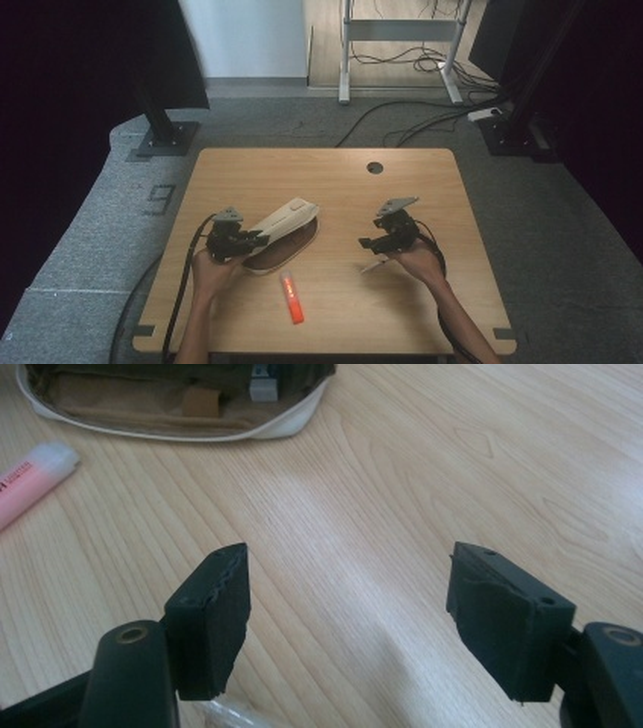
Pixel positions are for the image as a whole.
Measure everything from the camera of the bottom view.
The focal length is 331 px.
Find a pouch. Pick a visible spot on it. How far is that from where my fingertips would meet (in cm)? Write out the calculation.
Where the fingertips would meet: pixel (347, 564), depth ≈ 11.2 cm
Pouch: pixel (174, 410), depth ≈ 22.4 cm
Forward = object depth − fingertip depth = 22.4 − 11.2 = 11.2 cm
Right of the fingertips ≈ -10.9 cm
Down from the fingertips ≈ -9.9 cm
Straight-line distance = √(forward² + right² + down²) = √(11.2² + (-10.9)² + (-9.9)²) = 18.5 cm
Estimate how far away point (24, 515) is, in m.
0.198
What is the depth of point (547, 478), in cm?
19.2
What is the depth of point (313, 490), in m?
0.196
